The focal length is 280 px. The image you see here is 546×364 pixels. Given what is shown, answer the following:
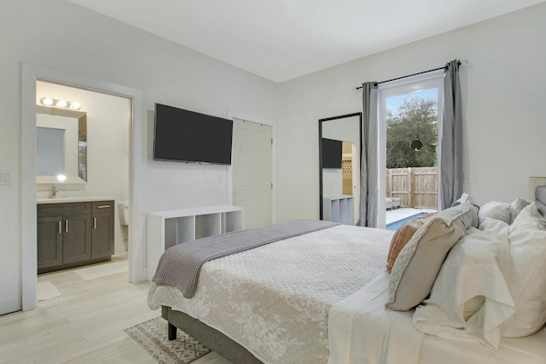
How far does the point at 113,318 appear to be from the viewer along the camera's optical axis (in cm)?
233

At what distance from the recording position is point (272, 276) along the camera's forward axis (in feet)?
4.69

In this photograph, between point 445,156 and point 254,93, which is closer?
point 445,156

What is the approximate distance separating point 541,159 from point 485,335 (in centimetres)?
264

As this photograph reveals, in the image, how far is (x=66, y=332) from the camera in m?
2.12

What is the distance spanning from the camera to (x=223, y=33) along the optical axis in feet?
10.6

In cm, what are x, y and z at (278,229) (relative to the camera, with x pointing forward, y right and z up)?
(253, 5, -43)

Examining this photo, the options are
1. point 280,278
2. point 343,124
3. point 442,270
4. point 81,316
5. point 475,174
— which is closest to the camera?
point 442,270

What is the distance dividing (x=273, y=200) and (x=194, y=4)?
3.01m

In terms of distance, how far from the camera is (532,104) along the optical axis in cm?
262

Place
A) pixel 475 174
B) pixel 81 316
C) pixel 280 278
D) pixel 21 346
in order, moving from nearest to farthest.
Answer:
1. pixel 280 278
2. pixel 21 346
3. pixel 81 316
4. pixel 475 174

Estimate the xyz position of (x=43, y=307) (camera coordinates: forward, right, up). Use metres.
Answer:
(2.53, -2.03, -1.12)

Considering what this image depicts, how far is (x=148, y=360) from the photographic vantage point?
177 cm

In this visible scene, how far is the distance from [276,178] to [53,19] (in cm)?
335

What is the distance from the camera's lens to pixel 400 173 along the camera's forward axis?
144 inches

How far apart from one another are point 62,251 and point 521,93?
5.34 meters

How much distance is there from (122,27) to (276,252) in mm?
2915

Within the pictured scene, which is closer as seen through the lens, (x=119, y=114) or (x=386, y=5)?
(x=386, y=5)

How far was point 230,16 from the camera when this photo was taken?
291cm

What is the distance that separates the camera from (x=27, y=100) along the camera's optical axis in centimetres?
249

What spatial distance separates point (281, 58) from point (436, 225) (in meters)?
3.43

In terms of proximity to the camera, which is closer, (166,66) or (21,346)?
(21,346)

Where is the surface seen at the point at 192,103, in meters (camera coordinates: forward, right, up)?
(3.66, -1.03, 1.01)
